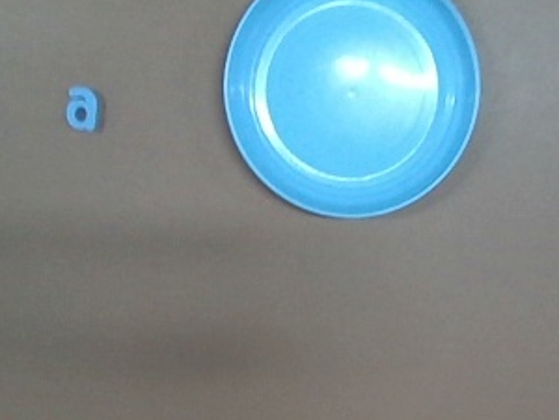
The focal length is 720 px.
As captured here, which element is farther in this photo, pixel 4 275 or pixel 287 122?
pixel 4 275

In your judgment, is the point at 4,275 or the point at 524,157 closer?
the point at 524,157

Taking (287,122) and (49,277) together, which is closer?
(287,122)

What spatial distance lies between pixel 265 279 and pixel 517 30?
286 mm

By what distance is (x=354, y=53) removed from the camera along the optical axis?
579 millimetres

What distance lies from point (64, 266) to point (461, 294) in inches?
13.24

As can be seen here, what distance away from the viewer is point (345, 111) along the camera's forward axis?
584mm

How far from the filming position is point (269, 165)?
0.583 metres

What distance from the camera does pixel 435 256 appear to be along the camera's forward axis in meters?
0.597

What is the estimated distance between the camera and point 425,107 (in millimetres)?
577

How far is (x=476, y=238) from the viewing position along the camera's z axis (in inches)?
23.29

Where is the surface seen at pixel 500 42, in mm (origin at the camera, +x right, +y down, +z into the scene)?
(176, -133, 574)

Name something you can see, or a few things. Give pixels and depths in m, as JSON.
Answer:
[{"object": "blue plate", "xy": [351, 84], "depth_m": 0.582}]

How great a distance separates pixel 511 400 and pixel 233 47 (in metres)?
0.374

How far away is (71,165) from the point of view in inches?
24.28

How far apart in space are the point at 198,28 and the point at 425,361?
331 millimetres

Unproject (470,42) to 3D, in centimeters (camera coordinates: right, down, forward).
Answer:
(14.6, -12.8, 55.3)

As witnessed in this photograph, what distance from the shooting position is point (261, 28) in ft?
1.894
